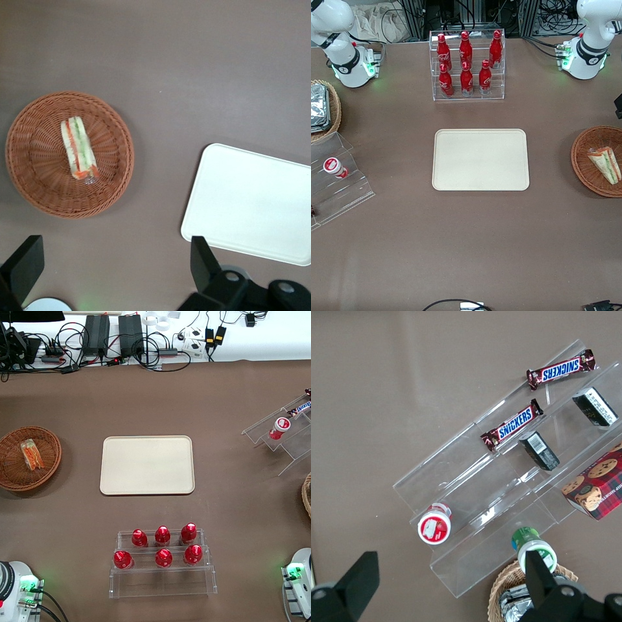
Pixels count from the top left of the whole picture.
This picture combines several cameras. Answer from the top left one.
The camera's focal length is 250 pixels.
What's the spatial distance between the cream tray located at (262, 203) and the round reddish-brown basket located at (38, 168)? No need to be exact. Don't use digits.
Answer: Fifty-seven centimetres.
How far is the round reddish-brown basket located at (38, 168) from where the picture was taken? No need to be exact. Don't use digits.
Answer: Sixty centimetres.
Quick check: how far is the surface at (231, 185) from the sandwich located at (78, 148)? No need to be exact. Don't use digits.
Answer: Thirty-nine centimetres.
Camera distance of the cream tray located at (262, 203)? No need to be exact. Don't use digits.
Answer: Sixty-seven centimetres.
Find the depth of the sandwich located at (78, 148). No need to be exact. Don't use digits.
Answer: Fifty-two centimetres.
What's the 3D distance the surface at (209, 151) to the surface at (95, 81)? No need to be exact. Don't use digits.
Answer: Thirty-two centimetres.
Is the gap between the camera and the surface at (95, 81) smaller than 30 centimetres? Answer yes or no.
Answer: No.
